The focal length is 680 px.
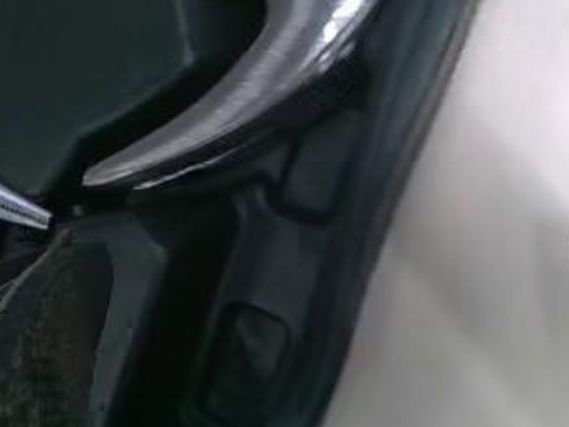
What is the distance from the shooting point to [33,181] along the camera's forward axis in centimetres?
12.1

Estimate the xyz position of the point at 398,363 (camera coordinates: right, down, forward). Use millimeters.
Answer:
(21, 28, 125)

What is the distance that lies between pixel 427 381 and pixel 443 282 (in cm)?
1.8

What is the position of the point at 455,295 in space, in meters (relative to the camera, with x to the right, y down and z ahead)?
(0.030, 0.015, 0.122)

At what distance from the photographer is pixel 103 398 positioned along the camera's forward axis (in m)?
0.116

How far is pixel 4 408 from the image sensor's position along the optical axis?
0.065m

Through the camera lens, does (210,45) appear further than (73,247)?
Yes

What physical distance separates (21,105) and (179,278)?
42mm

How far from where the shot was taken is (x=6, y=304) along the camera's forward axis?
0.069 m

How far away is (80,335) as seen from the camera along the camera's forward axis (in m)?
0.087

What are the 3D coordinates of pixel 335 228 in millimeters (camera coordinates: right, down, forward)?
(9, 2, 116)

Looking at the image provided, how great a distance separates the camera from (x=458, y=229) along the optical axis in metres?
0.121

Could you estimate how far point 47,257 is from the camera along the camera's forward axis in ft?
0.263

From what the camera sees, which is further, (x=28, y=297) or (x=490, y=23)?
(x=490, y=23)

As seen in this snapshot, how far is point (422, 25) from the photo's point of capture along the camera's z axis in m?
0.105

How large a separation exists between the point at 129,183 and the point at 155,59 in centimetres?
2.1

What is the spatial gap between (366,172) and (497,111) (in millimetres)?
27

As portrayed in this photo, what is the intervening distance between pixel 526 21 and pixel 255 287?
0.067 m

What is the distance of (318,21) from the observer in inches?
3.92

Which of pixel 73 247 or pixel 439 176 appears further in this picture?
pixel 439 176
